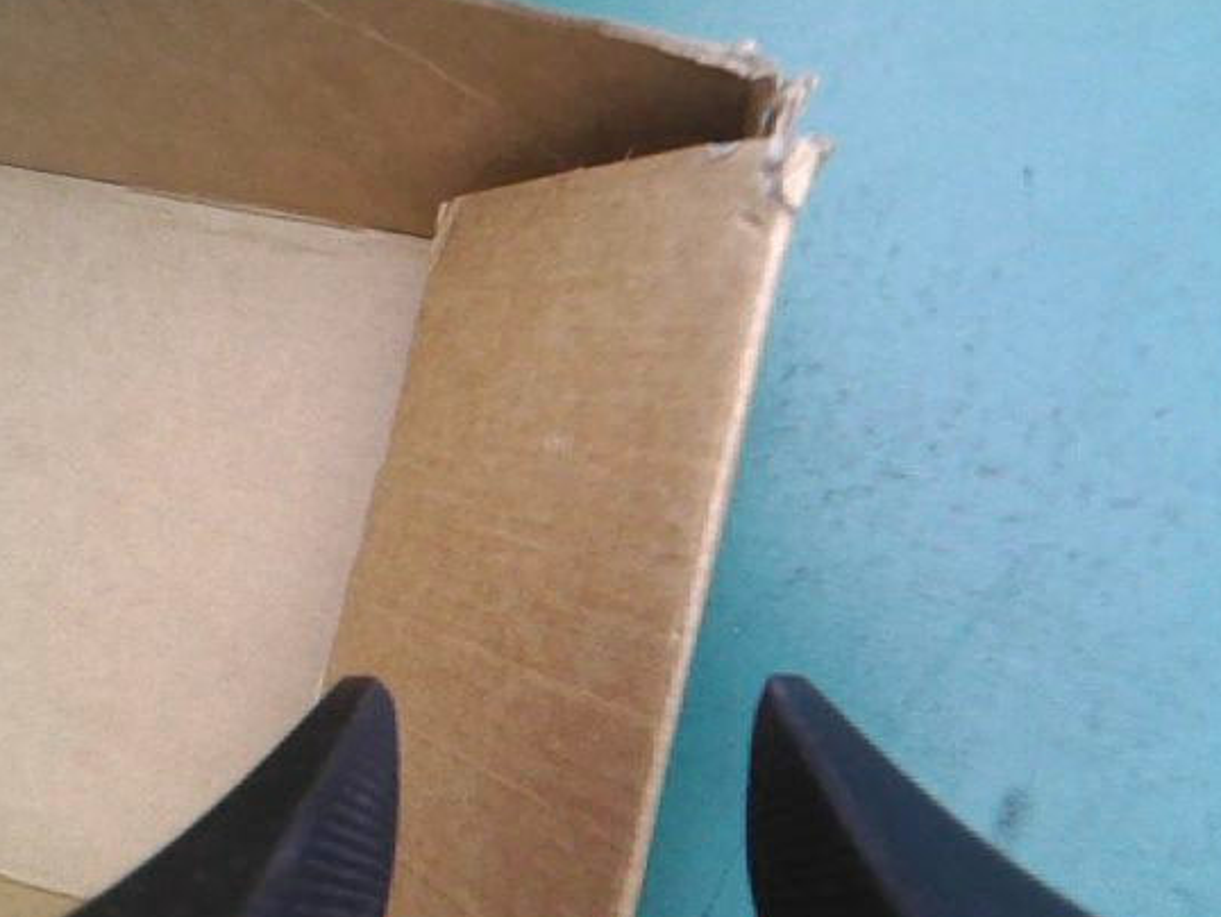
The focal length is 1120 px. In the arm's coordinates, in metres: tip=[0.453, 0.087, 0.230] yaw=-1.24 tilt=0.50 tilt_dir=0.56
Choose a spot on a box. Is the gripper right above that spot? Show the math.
Box: at (296, 323)
Going straight down, the gripper lands at: (596, 718)
Offset right in the picture ≈ -0.086 m
Offset up in the picture ≈ 0.086 m
Picture right, in the arm's axes = (cos(yaw), sin(yaw)) = (cos(-1.24), sin(-1.24)) = (0.325, -0.946)
Picture up, in the arm's axes = (-sin(yaw), cos(yaw)) = (0.946, 0.325)
Move = offset right × picture right + offset up × picture up = -0.086 × (0.325, -0.946) + 0.086 × (0.946, 0.325) = (0.053, 0.109) m
Goal = tip + move = (0.453, 0.087) + (0.053, 0.109) = (0.506, 0.196) m
Distance to move = √(0.053² + 0.109²) = 0.121 m
Lined up (within 0.02 m)? 0.121 ≥ 0.02, so no
